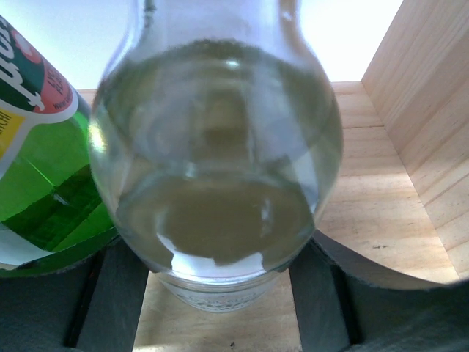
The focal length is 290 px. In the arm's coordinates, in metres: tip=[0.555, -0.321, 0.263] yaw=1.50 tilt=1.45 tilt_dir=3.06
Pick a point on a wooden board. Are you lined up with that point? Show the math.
Wooden board: at (415, 80)
Spot straight below the gripper: (219, 230)
Gap right in the picture ≈ 0.122 m
Gap up in the picture ≈ 0.089 m
Picture right, in the arm's axes = (cos(yaw), sin(yaw)) = (cos(1.50), sin(1.50)) = (0.071, 0.997)
Picture up, in the arm's axes = (-sin(yaw), cos(yaw)) = (-0.997, 0.071)
Move = gap right · picture right + gap up · picture up = 0.122 · (0.071, 0.997) + 0.089 · (-0.997, 0.071) = (-0.080, 0.128) m
New position = tip + move = (0.555, -0.321) + (-0.080, 0.128) = (0.475, -0.193) m
Distance to move = √((-0.080)² + 0.128²) = 0.151 m
Lined up (within 0.02 m)? 0.151 ≥ 0.02, so no
